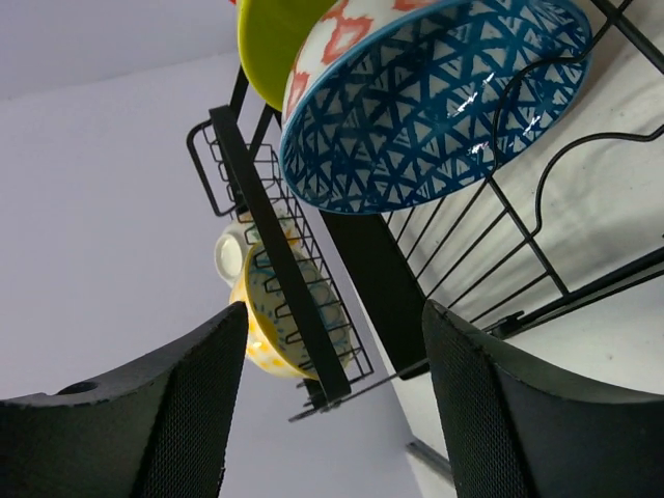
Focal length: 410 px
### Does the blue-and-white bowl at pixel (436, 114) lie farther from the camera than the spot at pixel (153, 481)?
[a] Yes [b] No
[a] Yes

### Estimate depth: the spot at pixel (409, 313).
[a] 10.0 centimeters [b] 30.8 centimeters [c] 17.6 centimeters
[b] 30.8 centimeters

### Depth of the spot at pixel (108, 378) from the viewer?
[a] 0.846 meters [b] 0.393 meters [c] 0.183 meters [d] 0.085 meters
[d] 0.085 meters

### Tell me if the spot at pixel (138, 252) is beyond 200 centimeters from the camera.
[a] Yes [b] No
[b] No

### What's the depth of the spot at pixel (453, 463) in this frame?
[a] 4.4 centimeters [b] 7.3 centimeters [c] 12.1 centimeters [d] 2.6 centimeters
[c] 12.1 centimeters

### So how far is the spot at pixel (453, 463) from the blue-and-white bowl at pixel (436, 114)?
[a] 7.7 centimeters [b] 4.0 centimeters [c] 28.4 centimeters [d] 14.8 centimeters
[d] 14.8 centimeters

